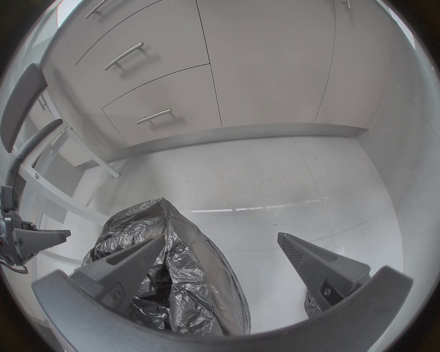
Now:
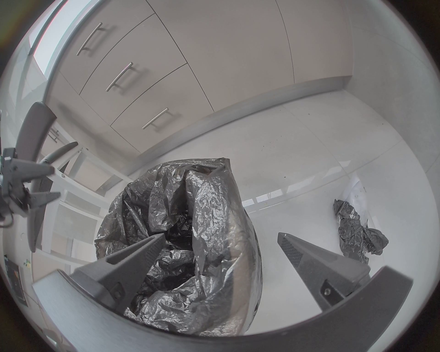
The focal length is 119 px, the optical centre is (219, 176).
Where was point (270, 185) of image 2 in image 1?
[260, 229]
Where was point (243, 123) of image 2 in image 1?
[248, 146]
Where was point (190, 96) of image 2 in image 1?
[200, 103]
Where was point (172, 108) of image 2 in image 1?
[176, 110]
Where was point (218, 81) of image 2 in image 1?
[238, 96]
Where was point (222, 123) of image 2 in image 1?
[225, 138]
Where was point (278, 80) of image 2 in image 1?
[300, 115]
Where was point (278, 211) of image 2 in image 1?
[261, 257]
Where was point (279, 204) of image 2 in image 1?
[262, 251]
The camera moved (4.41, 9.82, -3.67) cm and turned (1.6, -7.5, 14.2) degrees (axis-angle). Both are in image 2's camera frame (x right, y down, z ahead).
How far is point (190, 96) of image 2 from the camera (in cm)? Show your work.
Match in image 1: (200, 103)
Lens distortion: too large to triangulate
Estimated depth ≈ 40.3 cm
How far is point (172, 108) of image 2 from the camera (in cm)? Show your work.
Match in image 1: (176, 110)
Lens distortion: too large to triangulate
Estimated depth ≈ 43.0 cm
